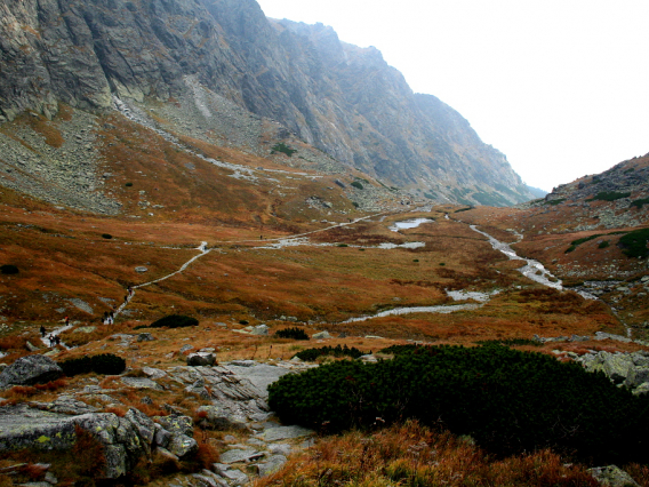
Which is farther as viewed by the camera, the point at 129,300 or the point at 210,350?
the point at 129,300

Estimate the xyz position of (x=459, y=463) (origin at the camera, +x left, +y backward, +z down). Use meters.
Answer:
(-3.52, -8.61, 5.73)

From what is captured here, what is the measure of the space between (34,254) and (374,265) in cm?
5952

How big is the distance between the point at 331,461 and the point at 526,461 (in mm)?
5211

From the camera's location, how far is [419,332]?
128 ft

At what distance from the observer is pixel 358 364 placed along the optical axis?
48.1 ft

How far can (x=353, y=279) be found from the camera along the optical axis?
6520 centimetres

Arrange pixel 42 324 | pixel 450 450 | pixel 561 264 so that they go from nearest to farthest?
pixel 450 450
pixel 42 324
pixel 561 264

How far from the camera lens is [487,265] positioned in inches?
3101

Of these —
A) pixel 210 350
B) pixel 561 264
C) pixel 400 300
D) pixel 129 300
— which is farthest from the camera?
pixel 561 264

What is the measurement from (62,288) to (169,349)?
22470 millimetres

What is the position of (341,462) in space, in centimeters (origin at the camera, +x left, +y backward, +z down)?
(-42, -833, 550)

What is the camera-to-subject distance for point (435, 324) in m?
42.7

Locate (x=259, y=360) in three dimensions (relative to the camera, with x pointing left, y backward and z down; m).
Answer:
(3.82, -19.77, 6.99)

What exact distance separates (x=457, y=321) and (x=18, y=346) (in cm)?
4479

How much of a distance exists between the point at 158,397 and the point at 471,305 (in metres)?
51.1

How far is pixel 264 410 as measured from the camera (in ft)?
42.8

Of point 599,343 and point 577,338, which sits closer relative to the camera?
point 599,343

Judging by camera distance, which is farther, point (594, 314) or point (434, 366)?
point (594, 314)

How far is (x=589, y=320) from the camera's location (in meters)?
41.3

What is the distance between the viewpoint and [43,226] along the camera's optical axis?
186 ft

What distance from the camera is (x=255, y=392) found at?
14255 mm

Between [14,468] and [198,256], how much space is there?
195 feet
